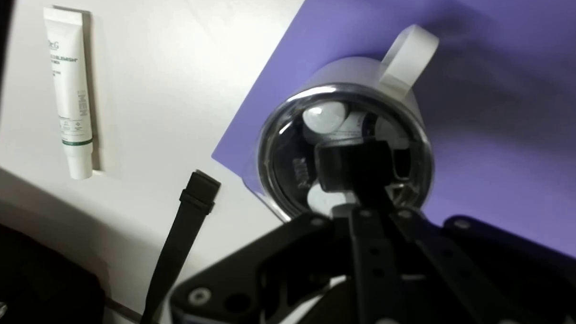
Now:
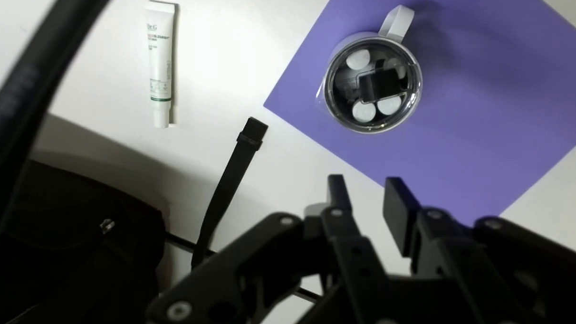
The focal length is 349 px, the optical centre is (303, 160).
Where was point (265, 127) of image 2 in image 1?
[216, 184]
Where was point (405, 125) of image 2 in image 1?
hidden
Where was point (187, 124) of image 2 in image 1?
[117, 172]
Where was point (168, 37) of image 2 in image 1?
[76, 59]
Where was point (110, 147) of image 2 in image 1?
[32, 193]
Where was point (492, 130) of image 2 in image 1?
[564, 218]
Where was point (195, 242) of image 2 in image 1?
[141, 312]
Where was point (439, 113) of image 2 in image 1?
[476, 185]
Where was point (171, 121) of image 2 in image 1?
[96, 167]
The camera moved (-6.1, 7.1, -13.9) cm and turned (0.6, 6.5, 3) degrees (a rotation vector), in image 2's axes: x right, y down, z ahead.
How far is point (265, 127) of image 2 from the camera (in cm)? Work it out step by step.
Match in image 1: (216, 184)
Lens distortion: small
With the camera's turn undone = (216, 184) rotated by (-0.6, -6.5, -3) degrees = (174, 194)
Disparity in x = 174 − 265 = -91 px
Pixels from centre = 174 − 303 = -129 px
Depth = (focal length × move right − pixels from centre × move ahead) ÷ disparity = (349 × (-6.1) − (-129) × (-13.9)) ÷ (-91) = (-2128.9 − 1793.1) ÷ (-91) = -3922 ÷ (-91) = 43.1 cm
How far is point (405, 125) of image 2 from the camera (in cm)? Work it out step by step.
Match in image 1: hidden, so can't triangulate
Depth ≈ 41.9 cm
